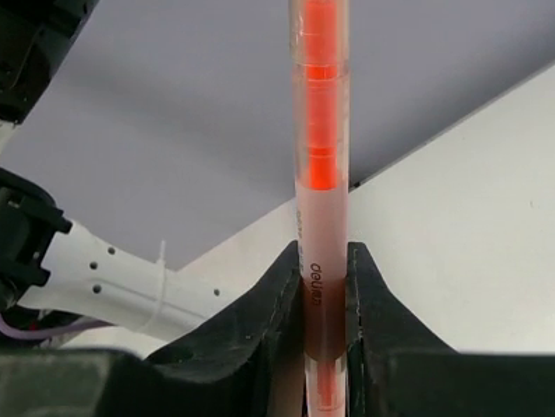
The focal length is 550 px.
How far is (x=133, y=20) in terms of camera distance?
2.039 feet

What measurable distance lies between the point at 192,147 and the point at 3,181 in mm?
332

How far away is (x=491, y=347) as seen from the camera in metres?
0.53

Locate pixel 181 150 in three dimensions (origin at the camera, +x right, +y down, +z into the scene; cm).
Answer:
(-12.7, -7.8, 75.2)

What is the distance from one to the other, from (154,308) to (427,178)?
392 millimetres

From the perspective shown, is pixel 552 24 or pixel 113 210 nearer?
pixel 552 24

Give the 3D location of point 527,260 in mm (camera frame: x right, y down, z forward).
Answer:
(265, 56, 556)

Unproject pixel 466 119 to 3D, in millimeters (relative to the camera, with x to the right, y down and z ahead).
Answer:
(257, -121, 721)

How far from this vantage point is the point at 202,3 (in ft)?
2.03

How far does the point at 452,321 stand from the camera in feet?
1.89

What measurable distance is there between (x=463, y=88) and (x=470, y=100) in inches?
0.92

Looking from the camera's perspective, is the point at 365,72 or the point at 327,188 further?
the point at 365,72

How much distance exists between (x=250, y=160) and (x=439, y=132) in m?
0.28

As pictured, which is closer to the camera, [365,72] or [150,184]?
[365,72]

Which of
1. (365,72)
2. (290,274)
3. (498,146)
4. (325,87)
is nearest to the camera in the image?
(325,87)

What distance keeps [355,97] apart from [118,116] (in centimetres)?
30.5

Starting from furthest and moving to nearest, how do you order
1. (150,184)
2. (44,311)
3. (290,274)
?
(150,184)
(44,311)
(290,274)

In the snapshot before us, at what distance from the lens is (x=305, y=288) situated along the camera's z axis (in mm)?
119

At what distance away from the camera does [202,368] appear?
69mm

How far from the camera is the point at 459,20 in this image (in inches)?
26.48

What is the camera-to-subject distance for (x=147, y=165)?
2.499 feet

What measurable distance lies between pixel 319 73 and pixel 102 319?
0.44 meters

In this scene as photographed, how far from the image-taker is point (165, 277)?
19.66 inches
